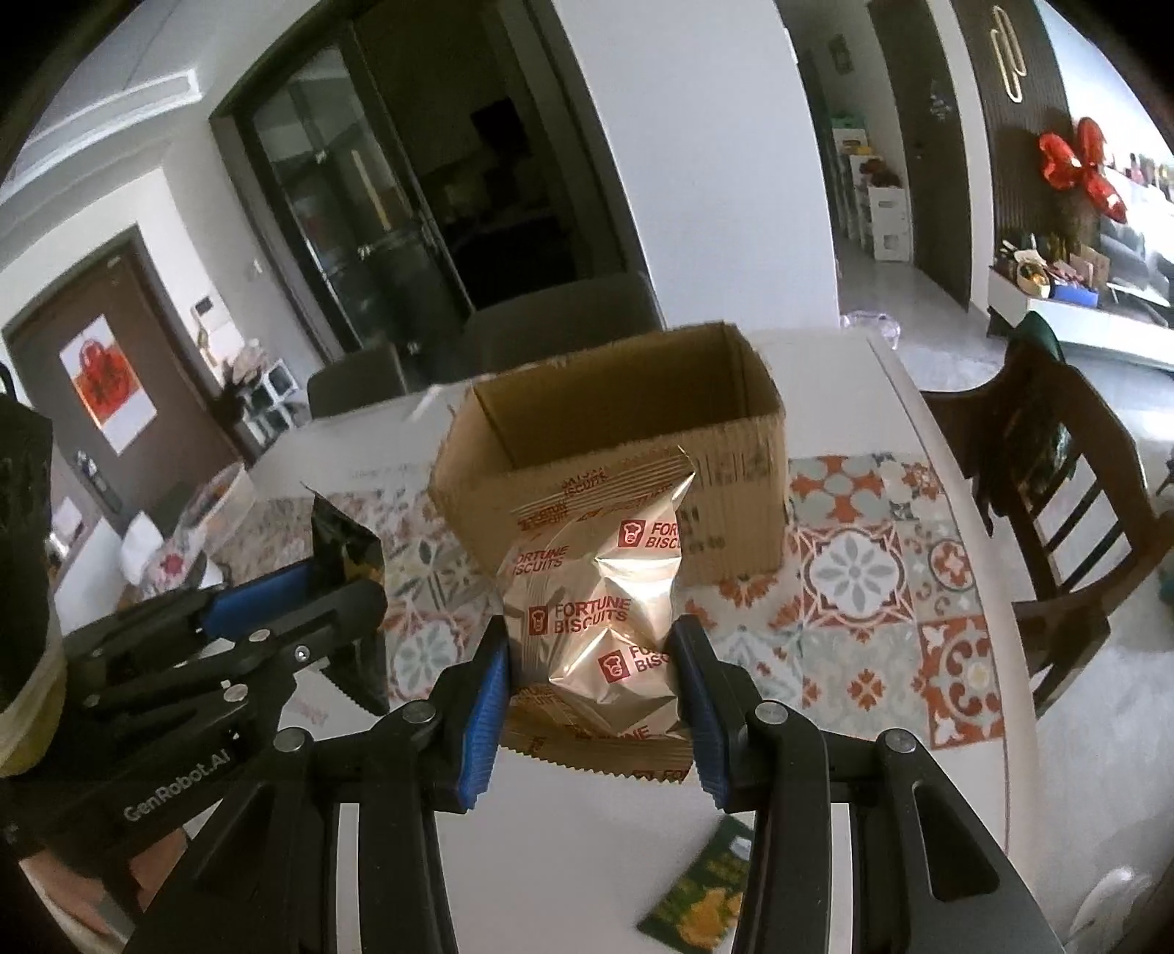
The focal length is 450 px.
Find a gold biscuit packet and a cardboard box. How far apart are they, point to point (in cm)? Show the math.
Gold biscuit packet: at (588, 574), depth ~ 10.1 cm
Cardboard box: at (536, 428), depth ~ 40.9 cm
Difference across the image ~ 10.0 cm
Depth difference = 40.9 - 10.1 = 30.8 cm
Total distance = sqrt(difference across the image**2 + depth difference**2) = sqrt(10.0**2 + 30.8**2) = 32.4 cm
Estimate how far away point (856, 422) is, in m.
0.419
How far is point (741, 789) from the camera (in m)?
0.060
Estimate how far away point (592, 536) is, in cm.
10.7
